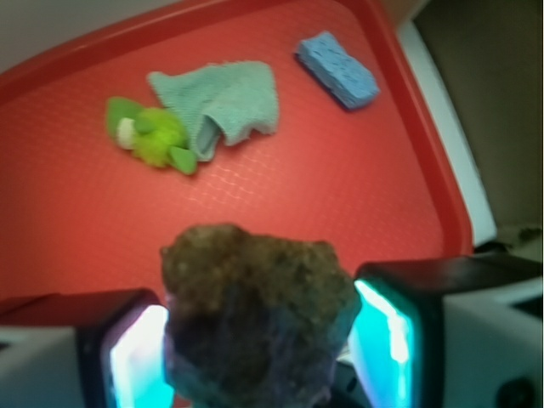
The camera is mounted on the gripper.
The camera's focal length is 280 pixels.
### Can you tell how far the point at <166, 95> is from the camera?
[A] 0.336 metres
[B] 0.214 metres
B

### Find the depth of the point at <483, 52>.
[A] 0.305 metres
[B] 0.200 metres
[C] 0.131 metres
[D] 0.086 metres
B

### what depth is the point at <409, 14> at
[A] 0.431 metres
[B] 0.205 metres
B

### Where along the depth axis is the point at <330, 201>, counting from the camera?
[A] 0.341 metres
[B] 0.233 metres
B

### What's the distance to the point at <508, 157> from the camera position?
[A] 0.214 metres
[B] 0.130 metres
A

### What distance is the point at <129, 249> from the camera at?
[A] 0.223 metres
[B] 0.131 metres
A

